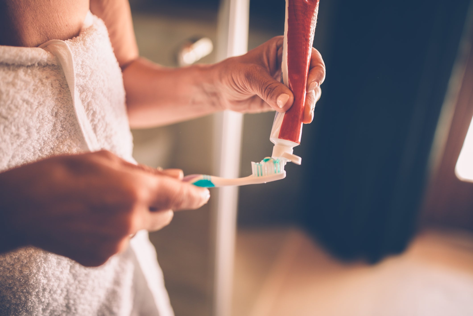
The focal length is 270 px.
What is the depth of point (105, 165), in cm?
15.4
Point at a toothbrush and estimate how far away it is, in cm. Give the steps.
Location: (257, 175)
Edge pixels: (182, 180), (284, 169)
Size in the image = √((284 - 182)² + (180 - 169)²) = 103 px
Real size ≈ 8.3 cm
Distance = focal length · real size / size in the image = 270 · 8.3 / 103 = 21.8 cm
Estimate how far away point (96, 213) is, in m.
0.15
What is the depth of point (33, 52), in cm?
18.7
